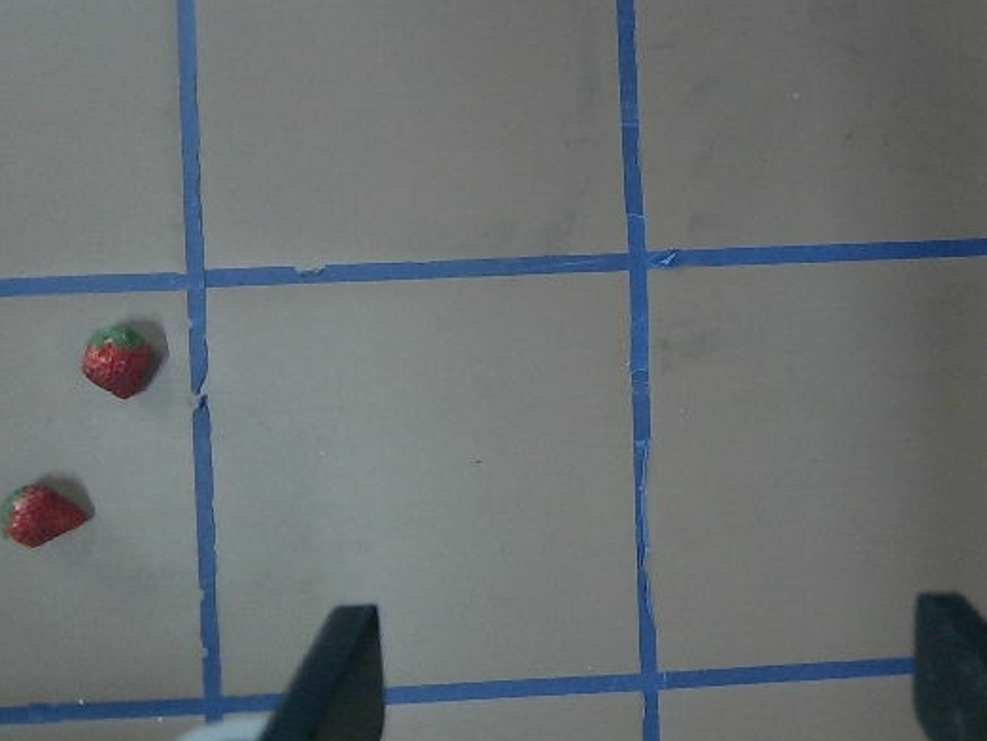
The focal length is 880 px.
- State whether the strawberry near (36, 513) appears left or right of the gripper.
- Left for the strawberry near (36, 513).
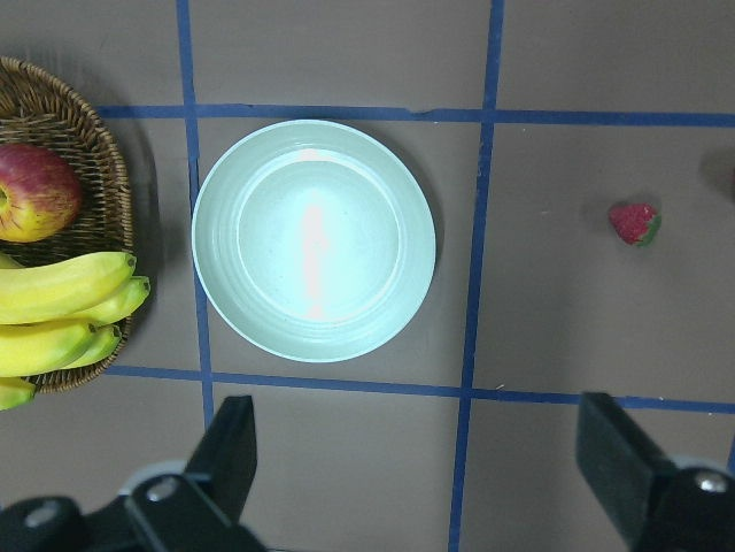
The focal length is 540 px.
- State whether the strawberry near (636, 221) appears left or right of the gripper.
- Right for the strawberry near (636, 221).
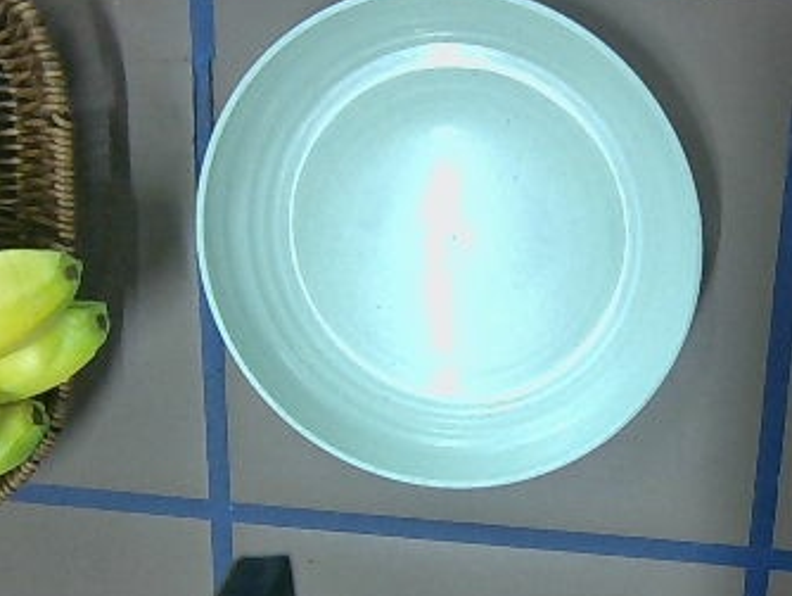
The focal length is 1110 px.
- State whether the mint-green plate near (451, 224) appears left or right of the gripper.
- Left for the mint-green plate near (451, 224).
